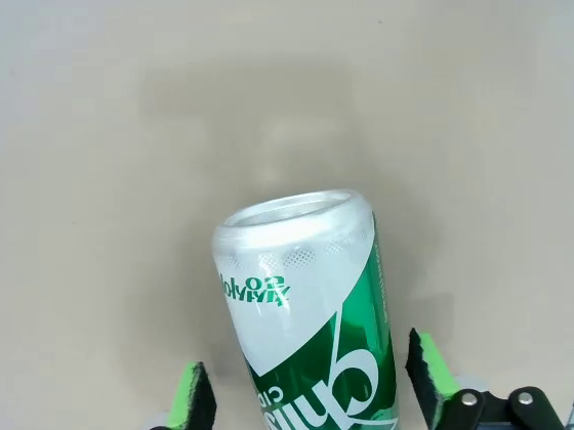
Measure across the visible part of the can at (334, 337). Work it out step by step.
True size ≈ 4.7 cm
Edge pixels: (242, 351), (390, 329)
Apparent size = √((390 − 242)² + (351 − 329)²) = 150 px
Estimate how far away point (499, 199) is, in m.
0.150
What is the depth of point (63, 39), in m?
0.117
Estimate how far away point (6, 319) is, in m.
0.143
